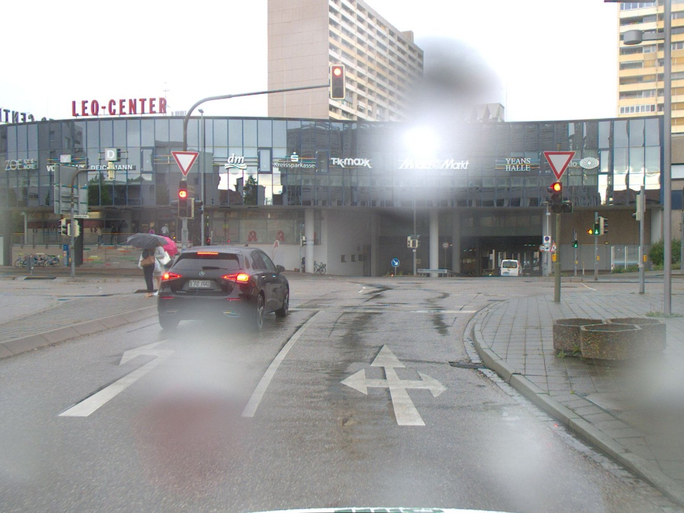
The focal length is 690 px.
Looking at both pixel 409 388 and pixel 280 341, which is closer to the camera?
pixel 409 388

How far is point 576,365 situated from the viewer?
895cm

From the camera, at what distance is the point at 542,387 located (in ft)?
24.9

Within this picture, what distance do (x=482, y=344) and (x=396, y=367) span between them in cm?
239

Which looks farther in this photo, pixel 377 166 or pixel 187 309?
pixel 377 166

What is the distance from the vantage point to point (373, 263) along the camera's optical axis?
73145mm

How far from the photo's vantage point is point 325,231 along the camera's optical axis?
63.5 meters

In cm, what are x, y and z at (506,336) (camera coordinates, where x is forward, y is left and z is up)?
(1123, -268, -125)

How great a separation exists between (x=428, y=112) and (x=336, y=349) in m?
57.7

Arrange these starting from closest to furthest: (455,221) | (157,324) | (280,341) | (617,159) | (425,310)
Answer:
(280,341), (157,324), (425,310), (617,159), (455,221)

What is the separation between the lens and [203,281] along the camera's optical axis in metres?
11.7

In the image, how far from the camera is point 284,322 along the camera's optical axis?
44.9 ft

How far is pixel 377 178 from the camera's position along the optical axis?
58988 mm

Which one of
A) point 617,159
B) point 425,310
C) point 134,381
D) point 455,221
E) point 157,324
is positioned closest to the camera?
point 134,381

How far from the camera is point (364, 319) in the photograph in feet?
46.3

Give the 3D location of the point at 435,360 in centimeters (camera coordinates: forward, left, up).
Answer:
(973, -132, -139)

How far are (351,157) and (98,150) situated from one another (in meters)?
21.2

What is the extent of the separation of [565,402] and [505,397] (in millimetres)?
810

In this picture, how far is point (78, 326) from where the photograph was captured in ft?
37.0

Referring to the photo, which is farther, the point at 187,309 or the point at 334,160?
the point at 334,160

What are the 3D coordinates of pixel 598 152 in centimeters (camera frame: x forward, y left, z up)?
(5747, -2150, 827)

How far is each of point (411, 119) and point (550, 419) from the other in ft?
202

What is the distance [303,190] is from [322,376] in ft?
164
